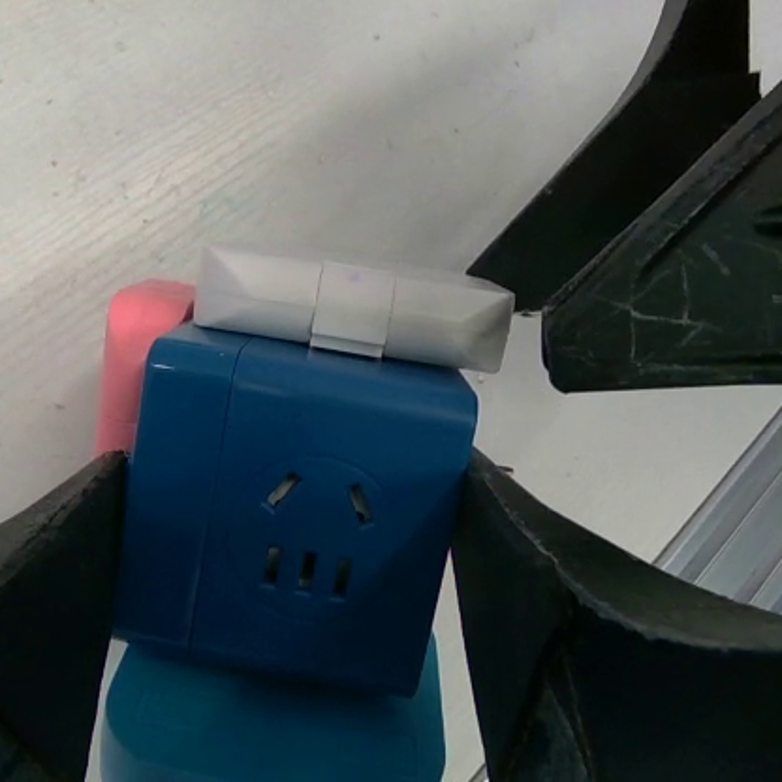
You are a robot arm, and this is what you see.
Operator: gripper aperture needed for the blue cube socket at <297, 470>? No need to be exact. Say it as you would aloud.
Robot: Two inches.
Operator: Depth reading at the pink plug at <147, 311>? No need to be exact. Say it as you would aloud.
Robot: Six inches.
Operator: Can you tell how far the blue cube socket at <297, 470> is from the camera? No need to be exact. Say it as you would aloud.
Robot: Five inches.
